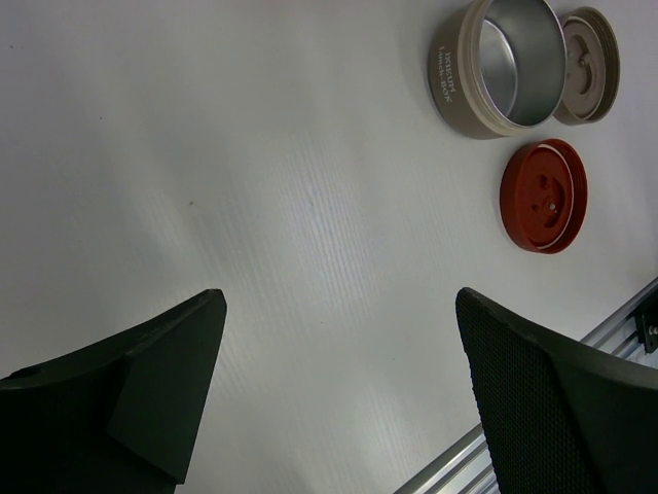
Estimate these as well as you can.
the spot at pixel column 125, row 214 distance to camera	24 centimeters
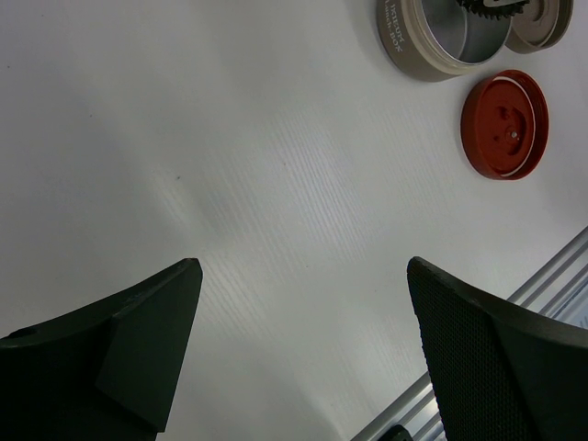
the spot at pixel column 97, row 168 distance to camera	25 centimeters
